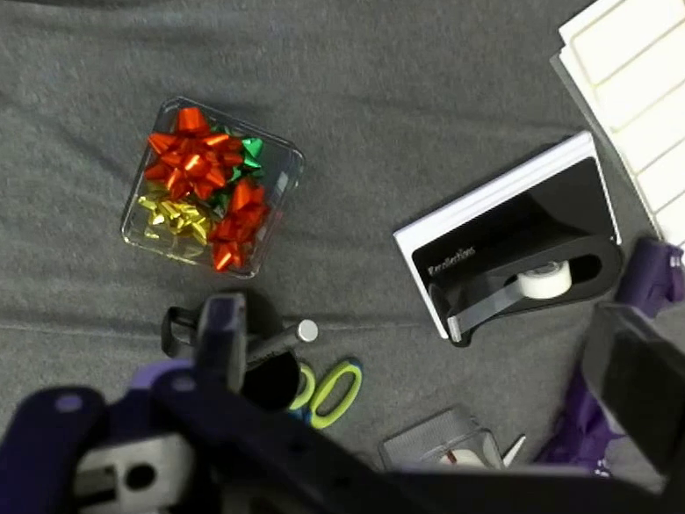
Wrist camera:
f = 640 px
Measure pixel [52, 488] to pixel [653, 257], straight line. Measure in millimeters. 669
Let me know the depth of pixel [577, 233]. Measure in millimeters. 584
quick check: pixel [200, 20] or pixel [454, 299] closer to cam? pixel [200, 20]
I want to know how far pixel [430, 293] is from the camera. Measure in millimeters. 597
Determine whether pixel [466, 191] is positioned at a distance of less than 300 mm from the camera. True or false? False
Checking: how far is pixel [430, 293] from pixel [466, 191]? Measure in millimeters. 98
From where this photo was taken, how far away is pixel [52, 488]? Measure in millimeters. 85
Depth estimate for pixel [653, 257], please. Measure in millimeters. 657
